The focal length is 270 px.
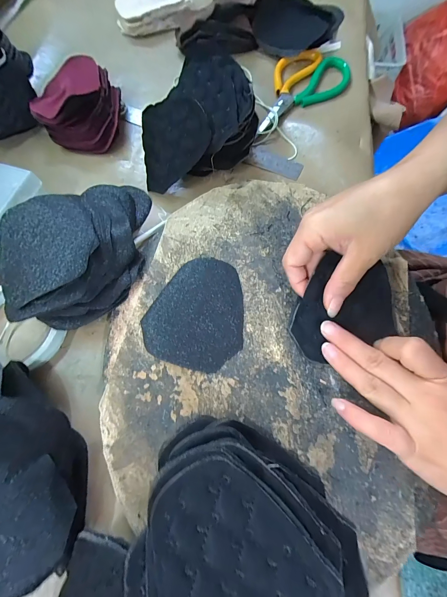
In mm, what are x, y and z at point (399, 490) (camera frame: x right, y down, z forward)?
(128, 139, 198)

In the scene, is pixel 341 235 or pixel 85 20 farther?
pixel 85 20

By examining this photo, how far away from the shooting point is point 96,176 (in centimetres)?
33.2

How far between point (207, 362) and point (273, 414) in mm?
68

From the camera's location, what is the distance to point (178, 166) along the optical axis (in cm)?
29.2

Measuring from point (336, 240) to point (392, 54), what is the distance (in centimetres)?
136.2

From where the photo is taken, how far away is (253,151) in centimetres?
34.0

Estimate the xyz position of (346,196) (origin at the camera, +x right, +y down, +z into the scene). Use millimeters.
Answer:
(93, -77, 207)

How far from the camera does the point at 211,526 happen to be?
0.479ft

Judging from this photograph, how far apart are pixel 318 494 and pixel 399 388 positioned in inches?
3.66

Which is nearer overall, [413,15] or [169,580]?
[169,580]

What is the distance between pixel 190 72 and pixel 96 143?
137 millimetres

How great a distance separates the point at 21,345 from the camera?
0.261 m

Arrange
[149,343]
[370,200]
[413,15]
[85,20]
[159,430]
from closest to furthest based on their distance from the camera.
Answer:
[370,200] → [159,430] → [149,343] → [85,20] → [413,15]

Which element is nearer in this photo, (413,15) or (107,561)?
(107,561)

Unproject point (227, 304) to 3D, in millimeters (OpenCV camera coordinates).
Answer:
(3, 6, 253)

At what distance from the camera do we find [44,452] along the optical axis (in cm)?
19.2

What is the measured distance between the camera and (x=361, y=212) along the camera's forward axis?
0.656 ft

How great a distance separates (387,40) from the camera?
1.150 meters

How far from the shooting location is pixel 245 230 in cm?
28.5

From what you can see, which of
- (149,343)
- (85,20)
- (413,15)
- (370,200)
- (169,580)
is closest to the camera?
(169,580)

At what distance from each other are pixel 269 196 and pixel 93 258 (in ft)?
0.626

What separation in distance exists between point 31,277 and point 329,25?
0.521m
